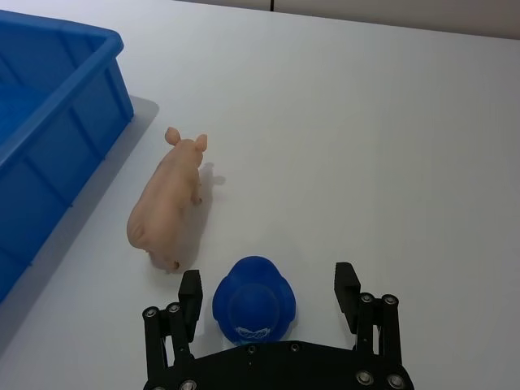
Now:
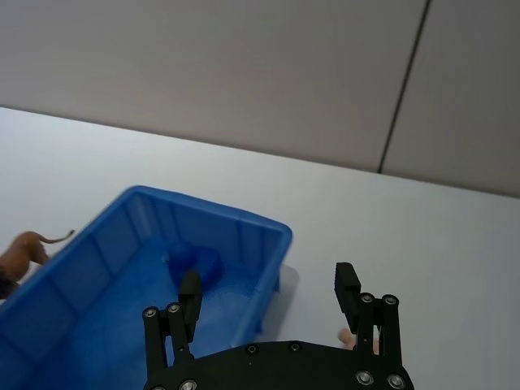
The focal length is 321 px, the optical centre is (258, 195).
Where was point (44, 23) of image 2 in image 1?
out of view
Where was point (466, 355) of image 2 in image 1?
[318, 161]
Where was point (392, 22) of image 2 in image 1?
out of view
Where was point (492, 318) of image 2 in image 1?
[352, 129]
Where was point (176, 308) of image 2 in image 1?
on the gripper
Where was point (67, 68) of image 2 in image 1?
out of view
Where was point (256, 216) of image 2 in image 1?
[78, 25]
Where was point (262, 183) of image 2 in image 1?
[132, 25]
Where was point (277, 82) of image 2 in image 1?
out of view
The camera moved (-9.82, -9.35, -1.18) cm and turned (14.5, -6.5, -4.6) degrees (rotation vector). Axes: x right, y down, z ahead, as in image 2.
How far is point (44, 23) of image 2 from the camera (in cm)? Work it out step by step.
Same point in image 1: out of view, so can't triangulate
Depth by eye ≈ 49.6 cm
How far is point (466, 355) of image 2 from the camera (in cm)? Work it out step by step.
Same point in image 1: (318, 161)
Lens distortion: small
Without the rotation = (318, 161) rotated by (-14.5, 6.5, 4.6) degrees = (357, 250)
Disparity in x = 357 − 466 = -109 px
Pixels from centre = 357 − 258 = 99 px
Depth = (focal length × move right − pixels from centre × move ahead) ÷ disparity = (321 × (-9.82) − 99 × (-1.18)) ÷ (-109) = (-3152.22 − (-116.82)) ÷ (-109) = -3035.4 ÷ (-109) = 27.8 cm
